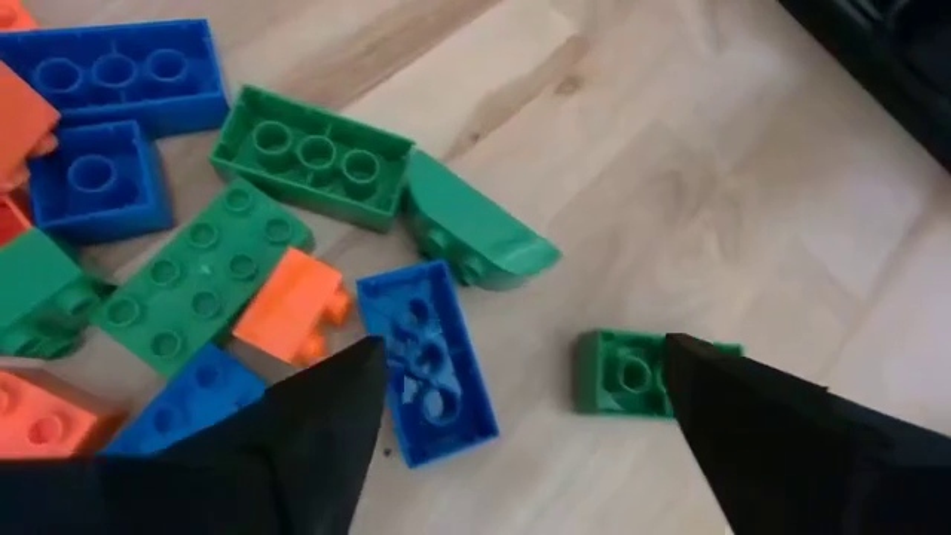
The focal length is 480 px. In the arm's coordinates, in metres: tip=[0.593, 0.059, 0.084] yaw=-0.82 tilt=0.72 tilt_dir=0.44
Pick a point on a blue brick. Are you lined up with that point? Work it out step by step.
Blue brick: pixel (437, 396)
Spot straight below the gripper: (465, 374)
Error right in the picture ≈ -0.008 m
Error up in the picture ≈ -0.006 m
Picture right, in the arm's axes = (cos(yaw), sin(yaw)) = (cos(-0.82), sin(-0.82)) = (0.682, -0.731)
Picture up, in the arm's axes = (-sin(yaw), cos(yaw)) = (0.731, 0.682)
Move = error right × picture right + error up × picture up = -0.008 × (0.682, -0.731) + (-0.006) × (0.731, 0.682) = (-0.010, 0.002) m
Target = tip + move = (0.593, 0.059) + (-0.010, 0.002) = (0.583, 0.061) m
Length of the move = √((-0.010)² + 0.002²) = 0.010 m
Lined up (within 0.02 m)? 0.010 < 0.02, so yes
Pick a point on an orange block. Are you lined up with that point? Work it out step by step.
Orange block: pixel (302, 297)
Spot straight below the gripper: (465, 374)
Error right in the picture ≈ -0.053 m
Error up in the picture ≈ 0.021 m
Picture right, in the arm's axes = (cos(yaw), sin(yaw)) = (cos(-0.82), sin(-0.82)) = (0.682, -0.731)
Picture up, in the arm's axes = (-sin(yaw), cos(yaw)) = (0.731, 0.682)
Move = error right × picture right + error up × picture up = -0.053 × (0.682, -0.731) + 0.021 × (0.731, 0.682) = (-0.021, 0.053) m
Target = tip + move = (0.593, 0.059) + (-0.021, 0.053) = (0.572, 0.112) m
Length of the move = √((-0.021)² + 0.053²) = 0.057 m
Lined up (within 0.02 m)? 0.057 ≥ 0.02, so no
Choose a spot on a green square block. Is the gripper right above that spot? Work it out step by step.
Green square block: pixel (324, 162)
Spot straight below the gripper: (465, 374)
Error right in the picture ≈ -0.052 m
Error up in the picture ≈ 0.076 m
Picture right, in the arm's axes = (cos(yaw), sin(yaw)) = (cos(-0.82), sin(-0.82)) = (0.682, -0.731)
Picture up, in the arm's axes = (-sin(yaw), cos(yaw)) = (0.731, 0.682)
Move = error right × picture right + error up × picture up = -0.052 × (0.682, -0.731) + 0.076 × (0.731, 0.682) = (0.020, 0.090) m
Target = tip + move = (0.593, 0.059) + (0.020, 0.090) = (0.613, 0.149) m
Length of the move = √(0.020² + 0.090²) = 0.092 m
Lined up (within 0.02 m)? 0.092 ≥ 0.02, so no
